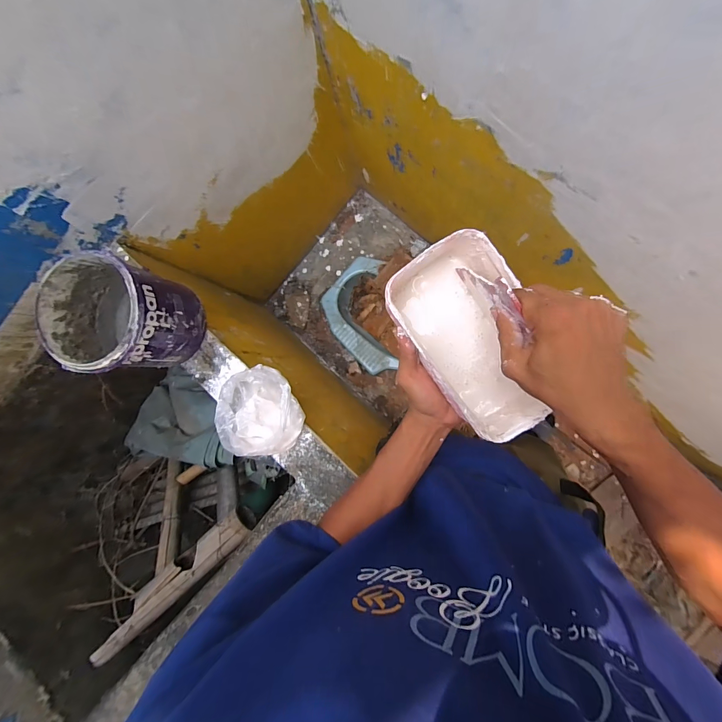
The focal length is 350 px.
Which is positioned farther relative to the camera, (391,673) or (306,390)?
(306,390)

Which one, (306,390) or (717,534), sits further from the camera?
(306,390)

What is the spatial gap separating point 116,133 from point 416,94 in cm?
55.7

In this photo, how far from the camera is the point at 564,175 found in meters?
0.59

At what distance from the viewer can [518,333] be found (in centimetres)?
28.9

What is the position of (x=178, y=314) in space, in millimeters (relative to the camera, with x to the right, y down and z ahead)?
(-328, -83, 631)

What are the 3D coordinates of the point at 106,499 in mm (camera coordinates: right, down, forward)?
(-847, 460, 1170)

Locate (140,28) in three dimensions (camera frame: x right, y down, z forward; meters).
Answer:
(-0.346, -0.521, 0.550)

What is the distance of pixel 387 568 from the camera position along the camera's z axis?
319 mm

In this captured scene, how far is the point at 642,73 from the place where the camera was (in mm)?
380

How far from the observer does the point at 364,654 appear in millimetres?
222

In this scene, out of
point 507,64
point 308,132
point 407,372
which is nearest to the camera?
point 407,372

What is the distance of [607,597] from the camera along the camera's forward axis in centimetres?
32.0

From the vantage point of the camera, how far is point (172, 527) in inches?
38.77

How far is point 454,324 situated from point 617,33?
1.125 feet

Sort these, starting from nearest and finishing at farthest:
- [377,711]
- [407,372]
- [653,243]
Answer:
[377,711] < [407,372] < [653,243]

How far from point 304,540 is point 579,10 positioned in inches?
25.79

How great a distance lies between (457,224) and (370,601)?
1.04m

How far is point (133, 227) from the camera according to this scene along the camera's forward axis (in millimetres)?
760

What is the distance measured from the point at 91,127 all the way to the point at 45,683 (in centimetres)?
112.2

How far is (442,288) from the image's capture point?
38.2 cm

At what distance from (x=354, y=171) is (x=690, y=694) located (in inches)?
53.90

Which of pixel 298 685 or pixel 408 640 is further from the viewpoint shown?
pixel 408 640
